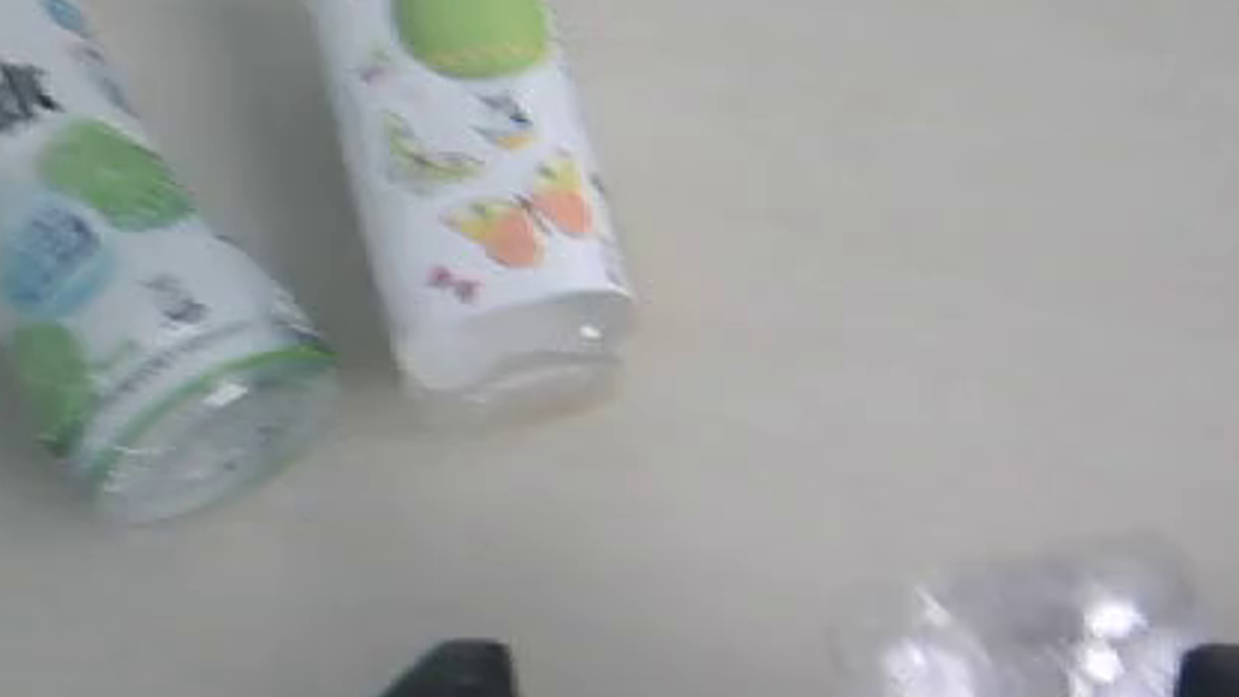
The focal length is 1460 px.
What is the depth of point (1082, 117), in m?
0.448
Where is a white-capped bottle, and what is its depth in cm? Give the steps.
Pixel: (501, 281)
Endpoints: (338, 114), (560, 56)
Apparent size = √((560 - 338)² + (114 - 56)²) = 229 px
Physical size ≈ 5.9 cm
Distance from the camera = focal length × physical size / apparent size = 1460 × 5.9 / 229 = 37.6 cm
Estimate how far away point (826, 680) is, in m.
0.406
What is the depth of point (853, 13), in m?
0.454
